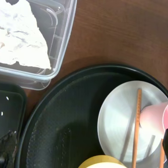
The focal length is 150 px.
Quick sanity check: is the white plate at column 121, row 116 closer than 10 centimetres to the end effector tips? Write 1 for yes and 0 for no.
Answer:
0
